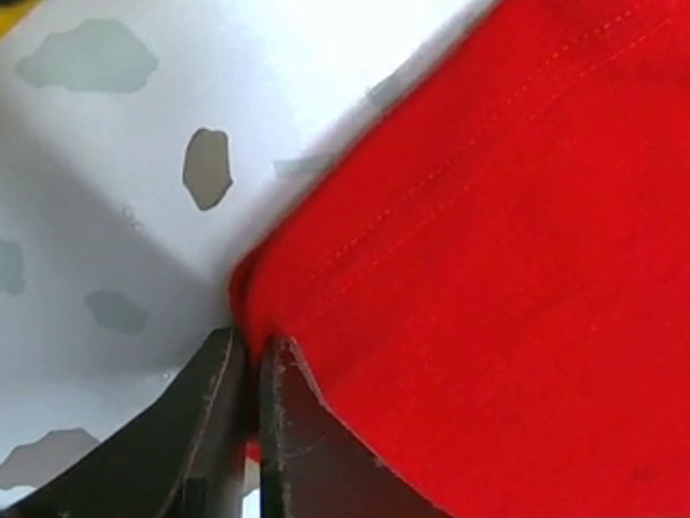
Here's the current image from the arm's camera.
depth of pixel column 450, row 304 (m)	0.159
which nearer pixel column 211, row 353 vs pixel column 598, row 504	pixel column 211, row 353
pixel column 289, row 347 distance from viewpoint (m)	0.136
pixel column 613, row 420 distance to camera (m)	0.185
depth of pixel column 237, row 465 (m)	0.089
pixel column 289, row 454 camera range (m)	0.092
d(pixel column 289, row 347, pixel column 237, row 465) (m)	0.047
